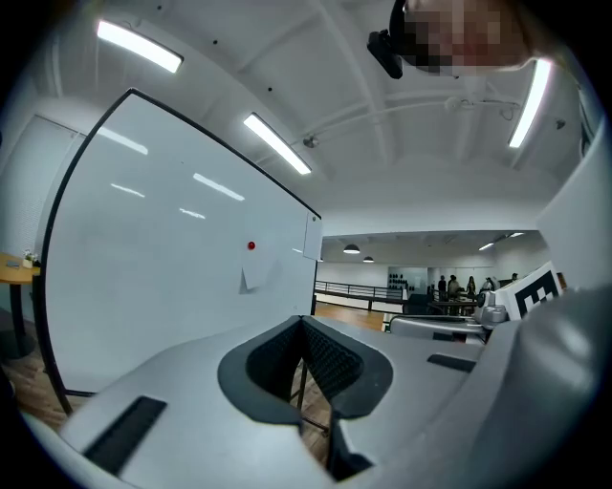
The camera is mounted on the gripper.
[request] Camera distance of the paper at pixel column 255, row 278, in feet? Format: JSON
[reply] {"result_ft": 1.8}
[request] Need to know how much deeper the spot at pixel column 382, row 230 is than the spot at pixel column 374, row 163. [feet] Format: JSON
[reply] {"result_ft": 1.3}
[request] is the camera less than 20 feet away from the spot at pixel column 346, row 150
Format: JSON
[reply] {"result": true}
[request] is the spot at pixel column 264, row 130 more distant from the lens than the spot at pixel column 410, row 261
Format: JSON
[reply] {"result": false}
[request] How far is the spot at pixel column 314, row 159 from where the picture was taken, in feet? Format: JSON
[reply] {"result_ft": 7.6}
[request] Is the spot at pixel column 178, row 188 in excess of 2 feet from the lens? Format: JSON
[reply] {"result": false}
